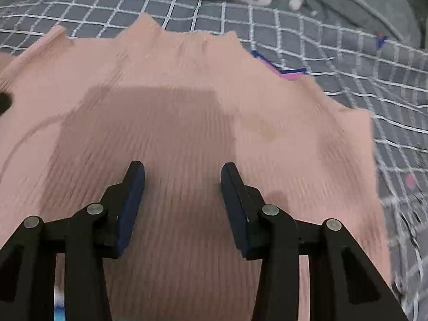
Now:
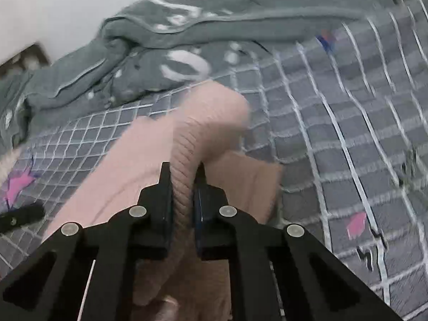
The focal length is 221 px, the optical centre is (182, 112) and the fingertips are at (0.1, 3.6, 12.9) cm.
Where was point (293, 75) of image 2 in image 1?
[345, 47]
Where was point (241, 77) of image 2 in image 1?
[306, 24]
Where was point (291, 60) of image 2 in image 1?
[350, 35]
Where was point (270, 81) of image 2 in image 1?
[326, 41]
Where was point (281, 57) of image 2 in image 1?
[342, 27]
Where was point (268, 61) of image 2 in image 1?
[330, 25]
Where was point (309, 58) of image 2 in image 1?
[364, 41]
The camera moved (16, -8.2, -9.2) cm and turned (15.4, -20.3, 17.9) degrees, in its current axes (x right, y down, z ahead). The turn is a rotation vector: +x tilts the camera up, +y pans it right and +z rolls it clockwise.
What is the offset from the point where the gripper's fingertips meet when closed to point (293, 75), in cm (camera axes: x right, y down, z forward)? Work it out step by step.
In image 1: (345, 47)
Lens distortion: too large to triangulate
Depth ≈ 30.3 cm
Right of the camera ≈ 16.8 cm
Down from the camera ≈ -5.8 cm
Offset = (right, down, depth) − fingertips = (16.8, -5.8, 30.3) − (0.1, 3.6, 12.9) = (16.7, -9.4, 17.4) cm
Would closing now pinch that exact spot? no
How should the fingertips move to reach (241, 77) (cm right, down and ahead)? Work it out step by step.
In image 1: (306, 24)
Lens distortion: too large to triangulate
Depth ≈ 34.6 cm
Right of the camera ≈ 9.5 cm
Down from the camera ≈ -5.8 cm
Offset = (right, down, depth) − fingertips = (9.5, -5.8, 34.6) − (0.1, 3.6, 12.9) = (9.4, -9.4, 21.7) cm
Would closing now pinch that exact spot? no
